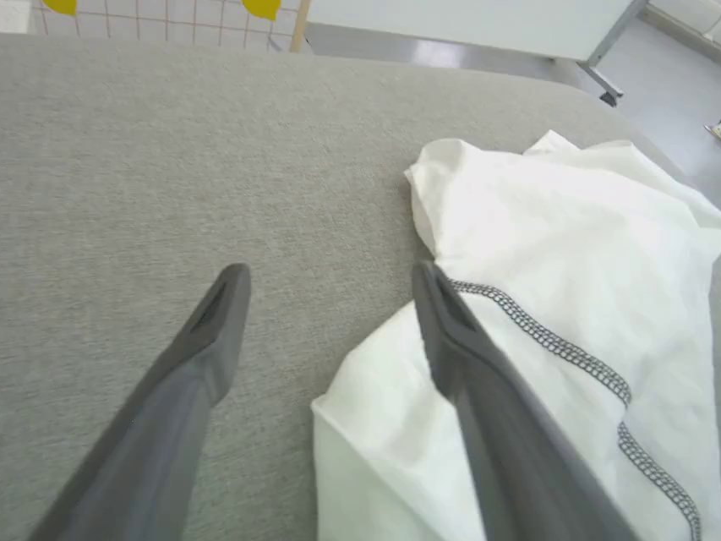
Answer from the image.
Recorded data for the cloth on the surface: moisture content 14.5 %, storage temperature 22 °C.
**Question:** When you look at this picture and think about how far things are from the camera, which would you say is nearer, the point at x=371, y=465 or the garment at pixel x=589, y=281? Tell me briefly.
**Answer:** That's the point at x=371, y=465.

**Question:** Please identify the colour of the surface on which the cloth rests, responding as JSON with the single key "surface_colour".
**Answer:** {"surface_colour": "grey"}

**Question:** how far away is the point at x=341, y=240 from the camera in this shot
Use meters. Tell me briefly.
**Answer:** It's 0.221 metres away.

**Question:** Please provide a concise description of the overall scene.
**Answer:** Two dark gripper fingers extend over a flat tabletop, on which a crumpled piece of cloth with a narrow patterned trim lies towards the right. Beyond the far edge, part of a floor, a caster wheel and a grid-patterned area with yellow shapes are visible.

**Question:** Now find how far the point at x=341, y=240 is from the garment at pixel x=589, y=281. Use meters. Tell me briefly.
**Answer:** About 0.118 metres apart.

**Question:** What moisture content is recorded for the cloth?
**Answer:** The recorded moisture content of the cloth is 14.5 %.

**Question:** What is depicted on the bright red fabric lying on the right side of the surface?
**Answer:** The fabric is white, with a dark patterned trim.

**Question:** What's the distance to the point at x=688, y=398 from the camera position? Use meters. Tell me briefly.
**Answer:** Roughly 0.205 metres from the viewpoint.

